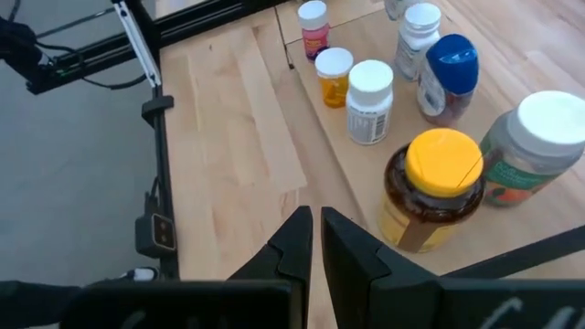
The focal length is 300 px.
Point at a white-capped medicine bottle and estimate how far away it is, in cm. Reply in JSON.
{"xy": [370, 95], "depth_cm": 28.9}
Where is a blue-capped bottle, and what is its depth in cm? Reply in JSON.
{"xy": [450, 69], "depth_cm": 29.1}
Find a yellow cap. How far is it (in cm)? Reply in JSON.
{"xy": [443, 153], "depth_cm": 19.8}
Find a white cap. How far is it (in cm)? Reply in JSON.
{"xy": [547, 120], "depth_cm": 21.6}
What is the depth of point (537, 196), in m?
0.302
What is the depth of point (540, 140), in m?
0.213
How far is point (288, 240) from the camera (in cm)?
7.7
